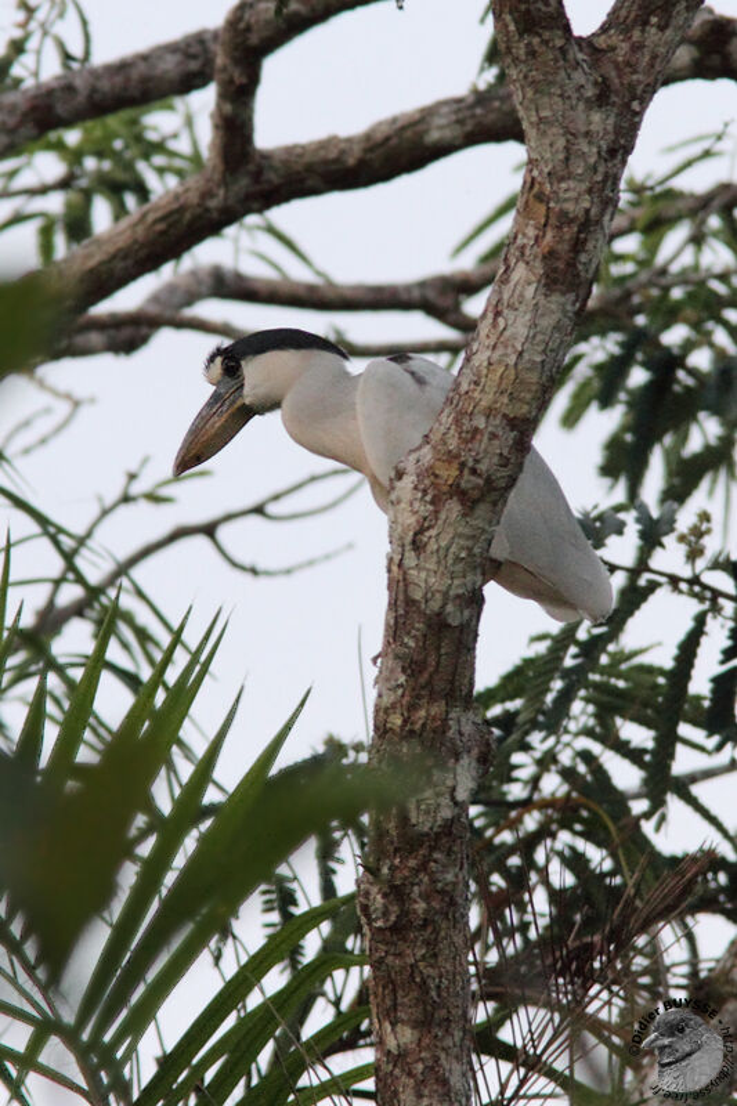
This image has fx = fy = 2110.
In this image, the depth of the bird perched on branch at pixel (382, 441) is roughly 6 ft.
